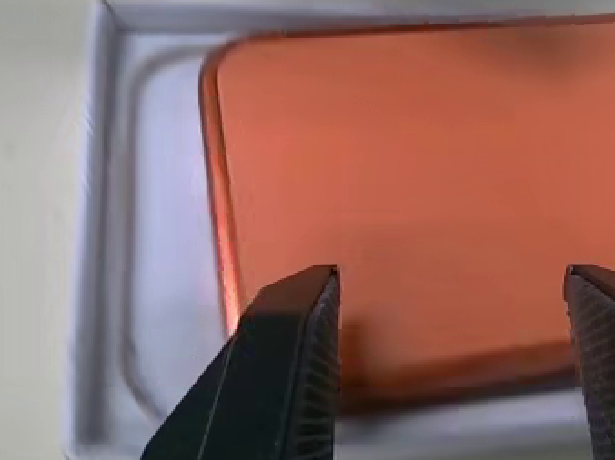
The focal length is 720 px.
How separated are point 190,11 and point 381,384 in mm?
107

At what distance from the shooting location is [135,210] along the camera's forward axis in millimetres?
147

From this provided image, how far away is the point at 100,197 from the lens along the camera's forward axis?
14.7 centimetres

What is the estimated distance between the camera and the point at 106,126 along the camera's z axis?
0.158m

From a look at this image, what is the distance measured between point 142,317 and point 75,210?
2.7 cm

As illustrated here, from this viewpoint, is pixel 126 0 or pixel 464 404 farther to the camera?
pixel 126 0

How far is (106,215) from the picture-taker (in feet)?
0.478

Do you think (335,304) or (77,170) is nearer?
(335,304)

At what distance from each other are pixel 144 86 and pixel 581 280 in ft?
0.360

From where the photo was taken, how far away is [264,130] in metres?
0.134

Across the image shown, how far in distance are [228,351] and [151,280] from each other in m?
0.069

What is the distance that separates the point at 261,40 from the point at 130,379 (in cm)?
7.3

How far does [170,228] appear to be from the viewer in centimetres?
14.5

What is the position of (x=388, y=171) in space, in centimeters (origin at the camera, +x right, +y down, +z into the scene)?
(1.4, -1.0, 12.2)

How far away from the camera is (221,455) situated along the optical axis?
2.46 inches

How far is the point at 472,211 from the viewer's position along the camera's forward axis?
4.70 inches

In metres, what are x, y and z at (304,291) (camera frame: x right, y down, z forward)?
(0.000, 0.007, 0.085)

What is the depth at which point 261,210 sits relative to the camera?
123mm

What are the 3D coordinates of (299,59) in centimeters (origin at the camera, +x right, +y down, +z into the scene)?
(-0.1, -3.4, 14.5)
